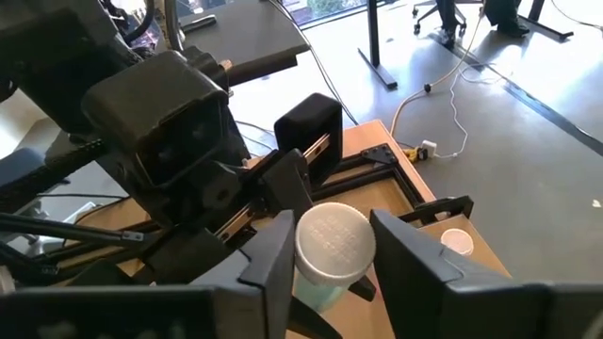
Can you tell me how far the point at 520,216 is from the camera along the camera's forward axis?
1.384 metres

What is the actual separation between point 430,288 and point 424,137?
1.952 meters

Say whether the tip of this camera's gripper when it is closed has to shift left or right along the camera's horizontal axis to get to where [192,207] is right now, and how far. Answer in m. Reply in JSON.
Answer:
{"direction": "left", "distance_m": 0.065}

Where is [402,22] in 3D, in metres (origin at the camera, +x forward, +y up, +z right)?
(2.990, 1.453, 0.933)

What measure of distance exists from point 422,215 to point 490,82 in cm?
220.5

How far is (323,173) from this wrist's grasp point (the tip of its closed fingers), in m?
0.099

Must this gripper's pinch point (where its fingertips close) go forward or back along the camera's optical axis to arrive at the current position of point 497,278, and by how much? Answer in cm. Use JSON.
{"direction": "back", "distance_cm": 4.8}

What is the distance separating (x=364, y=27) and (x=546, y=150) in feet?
7.283

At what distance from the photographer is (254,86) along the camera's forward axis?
8.972 ft

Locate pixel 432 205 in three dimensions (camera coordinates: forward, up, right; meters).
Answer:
(0.346, -0.041, 0.142)

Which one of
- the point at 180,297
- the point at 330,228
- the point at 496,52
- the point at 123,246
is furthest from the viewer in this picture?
the point at 496,52

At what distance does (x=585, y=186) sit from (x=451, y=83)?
108.0cm

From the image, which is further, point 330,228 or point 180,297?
point 330,228

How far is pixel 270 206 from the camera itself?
0.165 meters

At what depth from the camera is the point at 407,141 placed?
187.6 cm

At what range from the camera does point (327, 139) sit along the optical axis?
0.198 meters

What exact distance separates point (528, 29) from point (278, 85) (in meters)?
2.068

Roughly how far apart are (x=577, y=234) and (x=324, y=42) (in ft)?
8.482

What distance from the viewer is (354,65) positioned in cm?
263.6

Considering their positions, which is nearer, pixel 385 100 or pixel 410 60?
pixel 385 100

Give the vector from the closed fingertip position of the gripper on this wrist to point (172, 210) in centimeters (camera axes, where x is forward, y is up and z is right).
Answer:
(3.6, -0.1, -7.5)

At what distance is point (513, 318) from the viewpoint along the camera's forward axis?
0.043 meters

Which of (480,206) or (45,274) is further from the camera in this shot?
(480,206)

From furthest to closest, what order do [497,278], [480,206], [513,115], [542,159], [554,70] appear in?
[554,70]
[513,115]
[542,159]
[480,206]
[497,278]

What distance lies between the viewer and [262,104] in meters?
2.491

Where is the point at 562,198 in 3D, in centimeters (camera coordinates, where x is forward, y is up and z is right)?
(140.2, -13.2, 118.2)

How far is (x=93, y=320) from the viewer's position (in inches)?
1.36
